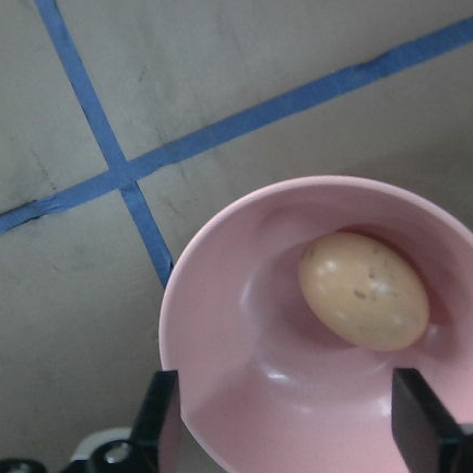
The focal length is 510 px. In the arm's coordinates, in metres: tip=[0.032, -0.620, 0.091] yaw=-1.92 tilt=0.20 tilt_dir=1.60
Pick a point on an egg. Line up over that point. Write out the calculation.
Egg: pixel (364, 292)
Going straight down, the gripper lands at: (302, 305)
Gap right in the picture ≈ 0.027 m
Gap up in the picture ≈ 0.016 m
Picture right, in the arm's axes = (cos(yaw), sin(yaw)) = (cos(-1.92), sin(-1.92)) = (-0.342, -0.940)
Picture up, in the arm's axes = (-sin(yaw), cos(yaw)) = (0.940, -0.342)
Move = gap right × picture right + gap up × picture up = 0.027 × (-0.342, -0.940) + 0.016 × (0.940, -0.342) = (0.006, -0.031) m
Goal = tip + move = (0.032, -0.620) + (0.006, -0.031) = (0.038, -0.651) m
Length of the move = √(0.006² + (-0.031)²) = 0.032 m
Lined up to begin with (within 0.02 m)? 0.032 ≥ 0.02, so no
